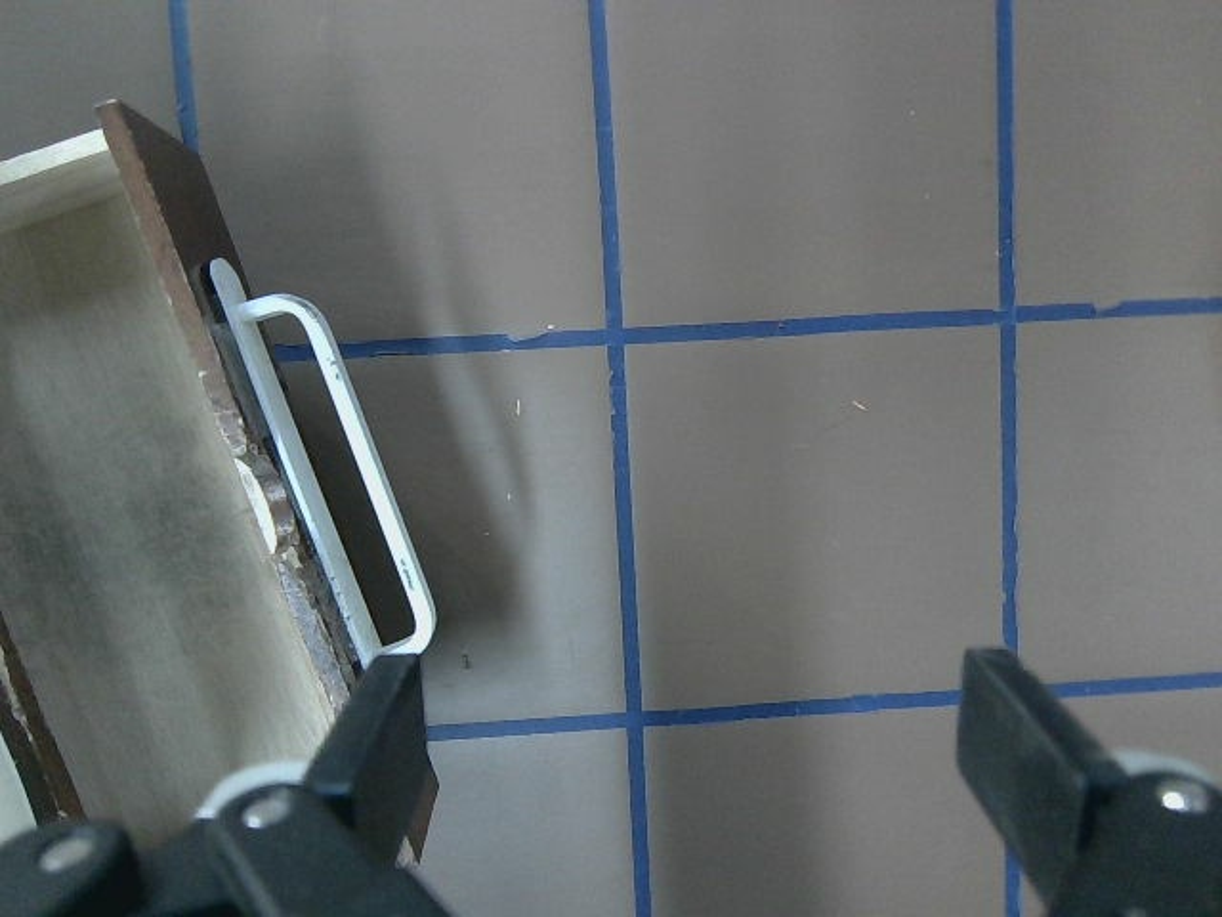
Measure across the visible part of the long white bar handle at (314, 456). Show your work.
Real size ≈ 3.7 cm
Opposite edges: (282, 469), (370, 436)
Apparent size = √((370 − 282)² + (469 − 436)²) = 94 px
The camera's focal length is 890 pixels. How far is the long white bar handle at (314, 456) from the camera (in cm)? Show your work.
Depth = focal length × real size / apparent size = 890 × 3.7 / 94 = 35.0 cm
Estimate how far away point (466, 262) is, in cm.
51.6
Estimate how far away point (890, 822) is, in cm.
56.1
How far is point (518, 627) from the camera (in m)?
0.538
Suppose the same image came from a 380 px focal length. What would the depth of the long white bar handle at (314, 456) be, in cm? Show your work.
Depth = focal length × real size / apparent size = 380 × 3.7 / 94 = 15.0 cm
